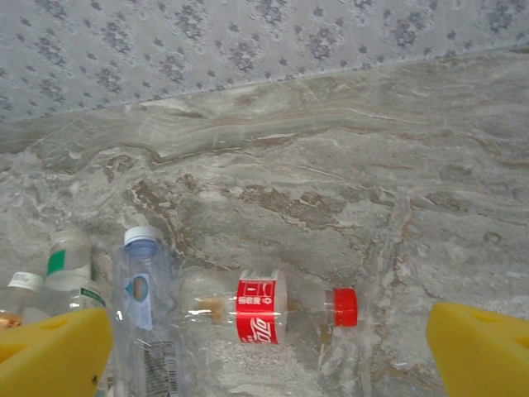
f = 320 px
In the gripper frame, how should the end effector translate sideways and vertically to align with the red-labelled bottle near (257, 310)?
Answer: Shift 0.7 cm left and 11.1 cm down.
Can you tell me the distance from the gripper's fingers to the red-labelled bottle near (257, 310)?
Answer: About 16.2 cm from the red-labelled bottle near (257, 310).
